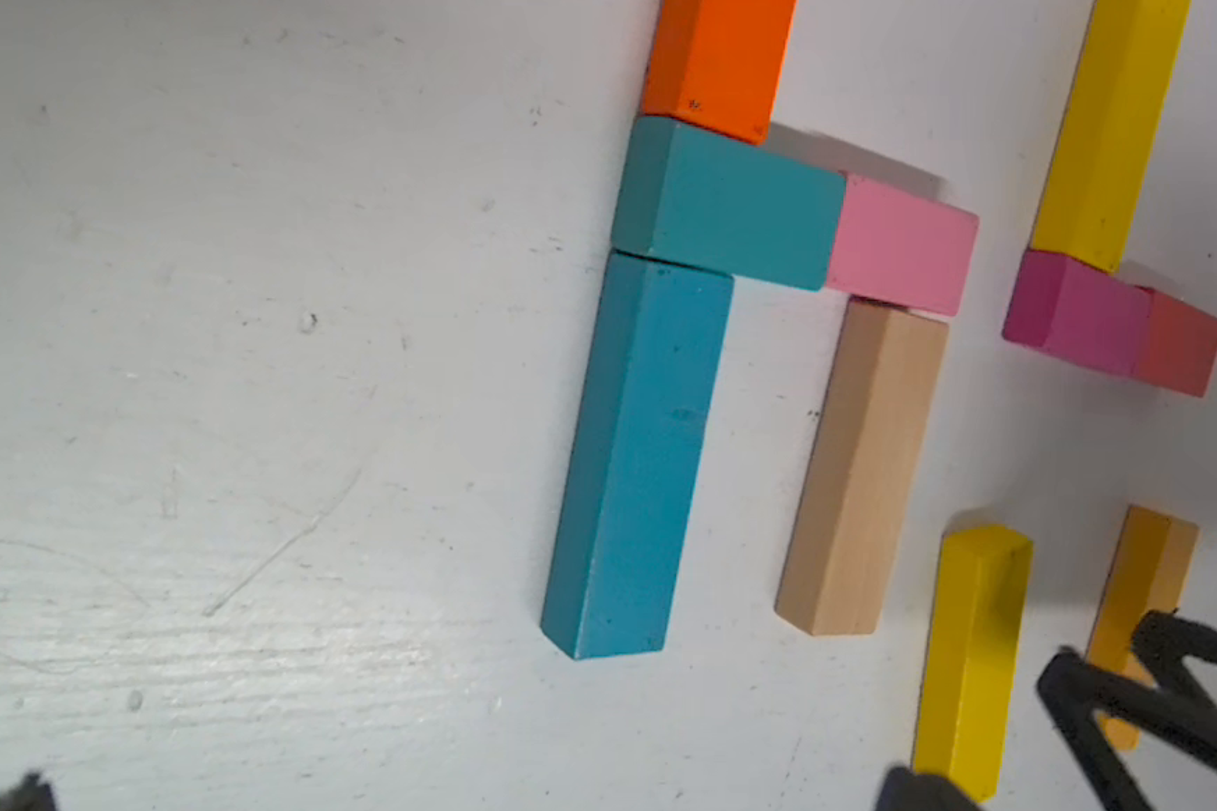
What would you say the width of the plain wood block @ (888, 344) is?
Answer:
Approximately 0.030 metres.
Could you tell me how long the plain wood block @ (888, 344) is in the real world?
Answer:
Maybe 0.088 metres.
What distance separates the pink block @ (908, 240) from the short teal block @ (721, 205)?
Answer:
0.071 metres
